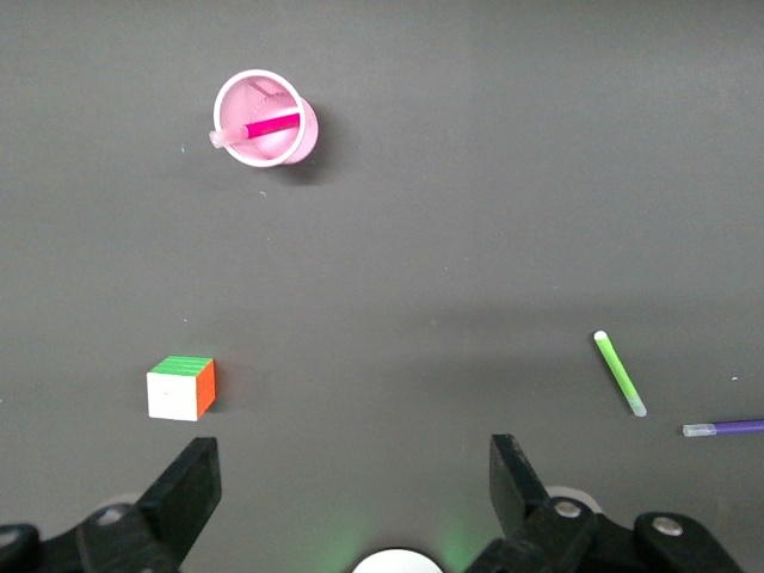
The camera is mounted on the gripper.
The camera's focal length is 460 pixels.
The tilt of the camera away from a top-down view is 13 deg.
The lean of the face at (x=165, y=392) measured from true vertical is 89 deg.
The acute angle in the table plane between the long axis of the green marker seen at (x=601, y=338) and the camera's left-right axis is 59 deg.
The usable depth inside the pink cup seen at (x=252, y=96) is 3.6 inches.
